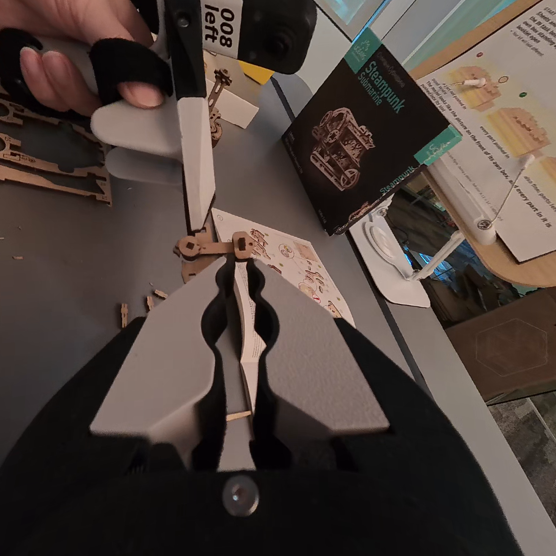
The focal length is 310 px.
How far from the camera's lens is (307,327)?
0.092m

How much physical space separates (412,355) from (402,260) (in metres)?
0.200

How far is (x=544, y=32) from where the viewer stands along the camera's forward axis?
0.396m

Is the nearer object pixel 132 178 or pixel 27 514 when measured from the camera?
pixel 27 514

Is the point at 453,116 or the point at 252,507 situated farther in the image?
the point at 453,116

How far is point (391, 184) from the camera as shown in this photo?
364 millimetres

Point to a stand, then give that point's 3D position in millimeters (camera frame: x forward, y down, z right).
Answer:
(383, 250), at (509, -43, 163)

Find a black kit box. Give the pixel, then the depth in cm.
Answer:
(366,139), 38.9 cm

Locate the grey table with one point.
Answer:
(19, 313)

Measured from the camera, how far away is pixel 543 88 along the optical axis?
0.379 m

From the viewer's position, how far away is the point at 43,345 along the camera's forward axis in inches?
5.52

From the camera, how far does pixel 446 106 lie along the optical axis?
1.378ft

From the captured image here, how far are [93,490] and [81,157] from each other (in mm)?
238

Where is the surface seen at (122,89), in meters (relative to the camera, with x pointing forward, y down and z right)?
(0.148, -0.095, -0.079)

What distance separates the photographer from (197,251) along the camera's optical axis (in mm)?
148

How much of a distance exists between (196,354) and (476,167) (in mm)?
414

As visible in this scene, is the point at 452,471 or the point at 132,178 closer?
the point at 452,471

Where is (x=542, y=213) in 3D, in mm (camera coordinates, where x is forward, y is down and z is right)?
(341, -65, 262)

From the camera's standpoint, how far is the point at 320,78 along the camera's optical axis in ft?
10.178

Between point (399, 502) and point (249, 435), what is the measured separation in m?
0.160
